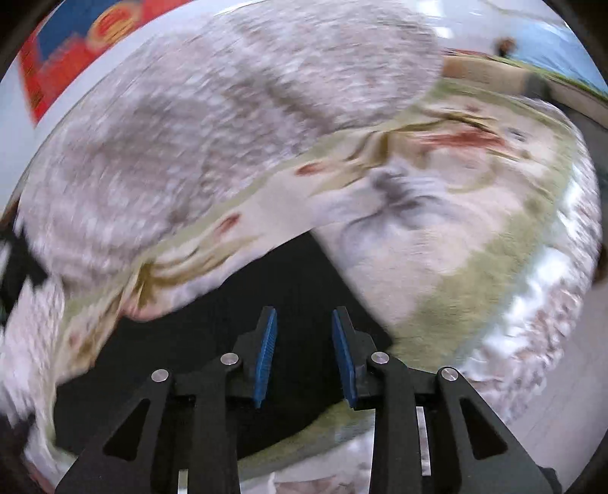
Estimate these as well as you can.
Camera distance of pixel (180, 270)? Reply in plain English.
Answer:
Seen from the camera, pixel (180, 270) lies at a depth of 0.358 meters.
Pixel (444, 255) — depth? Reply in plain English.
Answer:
The scene depth at pixel (444, 255) is 0.181 meters.
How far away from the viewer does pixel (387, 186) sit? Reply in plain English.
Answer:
The distance from the camera to pixel (387, 186) is 0.289 meters.
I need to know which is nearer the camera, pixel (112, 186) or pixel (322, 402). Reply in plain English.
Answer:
Weighing pixel (112, 186) against pixel (322, 402) for camera distance, the nearer is pixel (322, 402).
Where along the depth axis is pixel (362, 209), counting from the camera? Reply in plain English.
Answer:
The photo places pixel (362, 209) at a depth of 0.280 meters.
